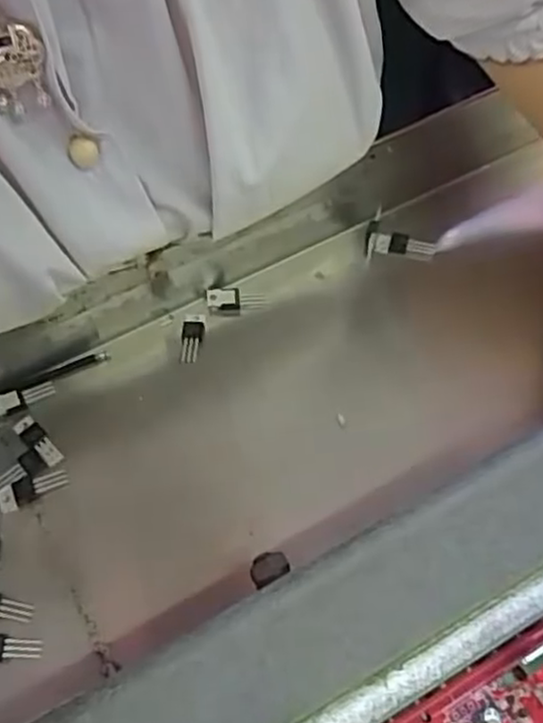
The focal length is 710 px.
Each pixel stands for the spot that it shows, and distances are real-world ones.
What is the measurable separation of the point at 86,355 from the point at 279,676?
18.1 cm

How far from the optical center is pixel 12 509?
0.28 m

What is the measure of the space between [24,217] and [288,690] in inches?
6.57

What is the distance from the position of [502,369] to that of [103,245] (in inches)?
10.68

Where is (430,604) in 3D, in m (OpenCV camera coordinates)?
(0.047, 0.072, 0.205)

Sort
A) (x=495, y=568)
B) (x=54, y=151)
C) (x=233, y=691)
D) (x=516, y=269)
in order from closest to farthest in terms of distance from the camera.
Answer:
(x=233, y=691), (x=495, y=568), (x=54, y=151), (x=516, y=269)

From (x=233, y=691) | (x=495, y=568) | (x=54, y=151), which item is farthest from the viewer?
(x=54, y=151)

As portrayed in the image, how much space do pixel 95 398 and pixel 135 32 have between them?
6.82 inches

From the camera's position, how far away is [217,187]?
0.852ft

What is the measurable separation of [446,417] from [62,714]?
0.32 meters

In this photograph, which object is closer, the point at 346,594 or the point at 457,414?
the point at 346,594

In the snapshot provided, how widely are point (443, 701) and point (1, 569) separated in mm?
172

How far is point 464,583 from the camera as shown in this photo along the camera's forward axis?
209 millimetres

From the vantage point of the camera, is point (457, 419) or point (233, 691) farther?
point (457, 419)

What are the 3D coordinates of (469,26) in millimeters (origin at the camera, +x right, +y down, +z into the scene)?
(72, -122, 270)

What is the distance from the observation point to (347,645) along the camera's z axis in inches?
7.81

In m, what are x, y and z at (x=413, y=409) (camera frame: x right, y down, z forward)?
(0.092, 0.031, 0.461)

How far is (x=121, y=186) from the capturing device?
0.822 ft

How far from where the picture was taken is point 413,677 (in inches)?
7.77

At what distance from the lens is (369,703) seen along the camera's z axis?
0.633 feet

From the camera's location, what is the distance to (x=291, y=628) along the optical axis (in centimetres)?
20.0

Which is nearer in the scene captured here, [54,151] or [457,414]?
[54,151]

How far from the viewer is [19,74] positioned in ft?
0.69
